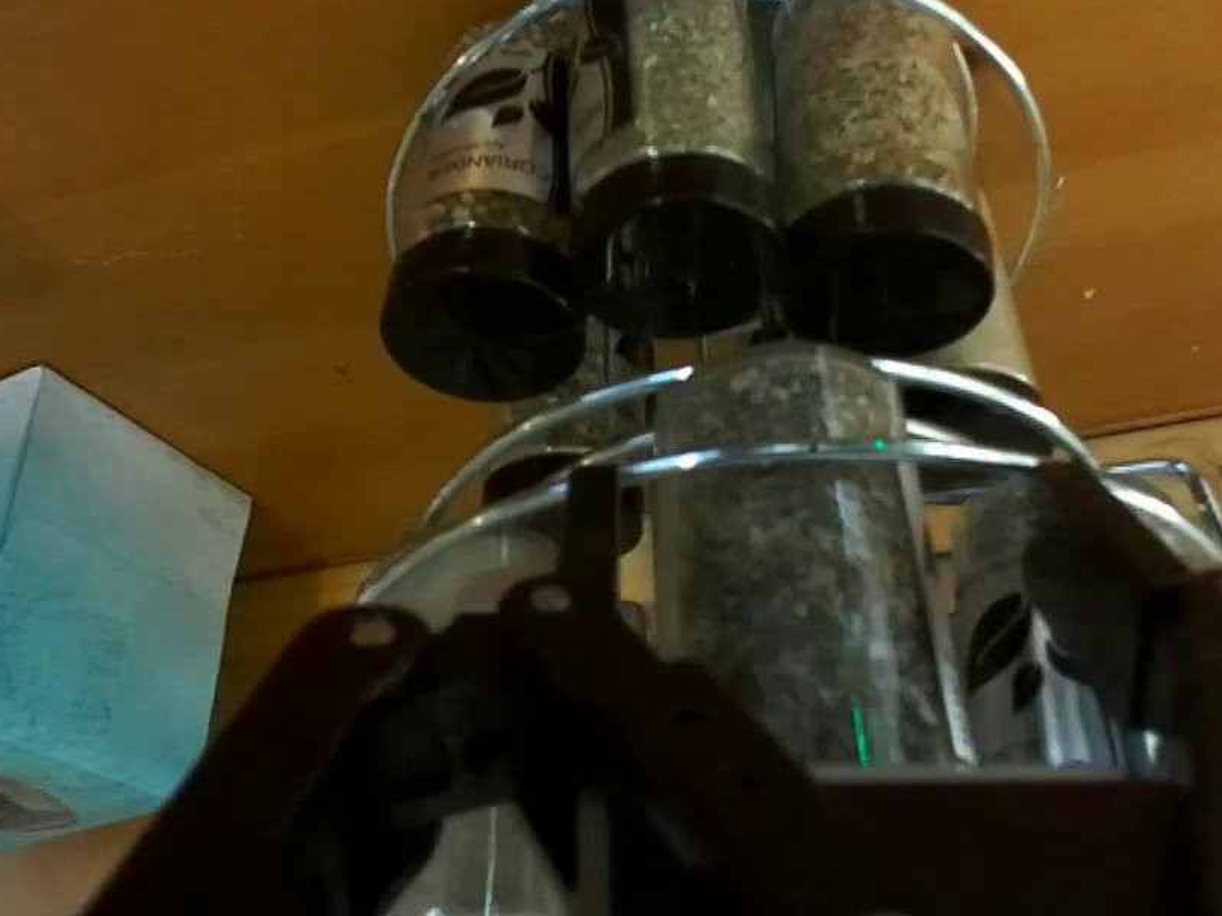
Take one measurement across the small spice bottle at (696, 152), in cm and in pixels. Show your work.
True size ≈ 4.0 cm
Edges: (572, 167), (764, 145)
Size in pixels = √((764 − 572)² + (167 − 145)²) = 193 px
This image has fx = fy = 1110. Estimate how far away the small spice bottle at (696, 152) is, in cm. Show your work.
Depth = focal length × true size / size in pixels = 1110 × 4.0 / 193 = 23.0 cm
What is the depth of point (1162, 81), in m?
0.32
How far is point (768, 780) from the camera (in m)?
0.09
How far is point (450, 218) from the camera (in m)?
0.23
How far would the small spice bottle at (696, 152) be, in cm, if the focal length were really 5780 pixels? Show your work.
Depth = focal length × true size / size in pixels = 5780 × 4.0 / 193 = 119.8 cm
